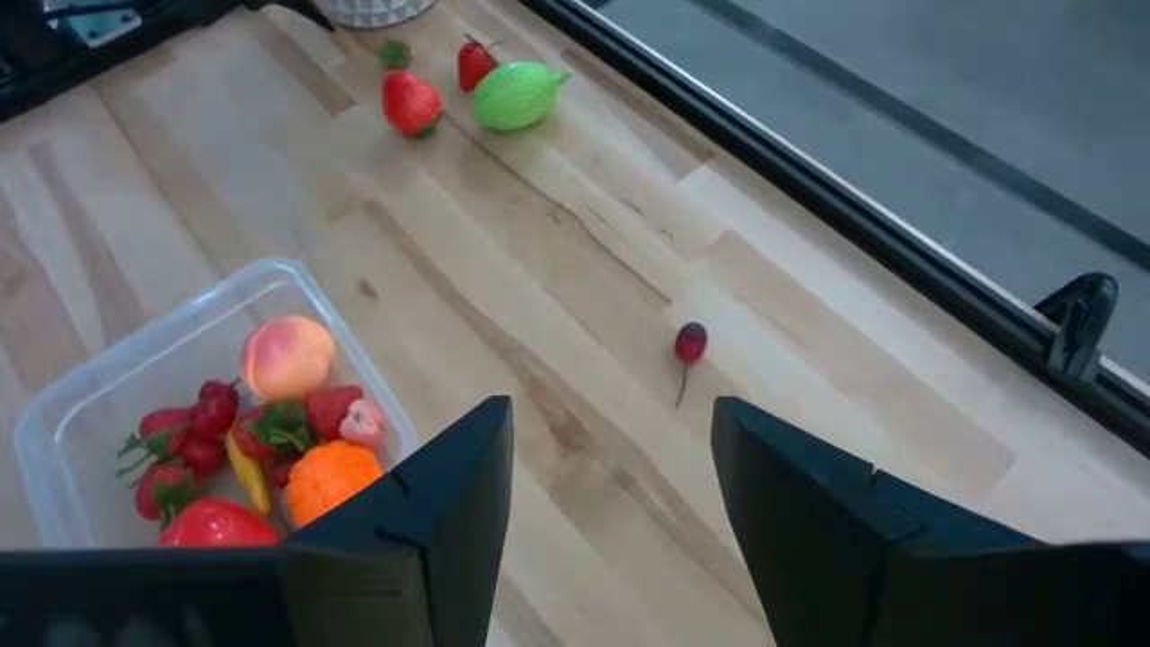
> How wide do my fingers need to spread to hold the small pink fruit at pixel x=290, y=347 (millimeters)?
49
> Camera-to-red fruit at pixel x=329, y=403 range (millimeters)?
340
